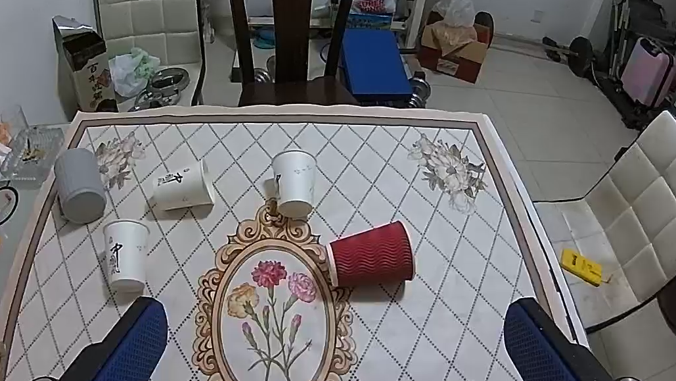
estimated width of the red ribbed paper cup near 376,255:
2.8 inches
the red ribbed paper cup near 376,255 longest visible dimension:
4.4 inches
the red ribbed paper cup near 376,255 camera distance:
20.7 inches
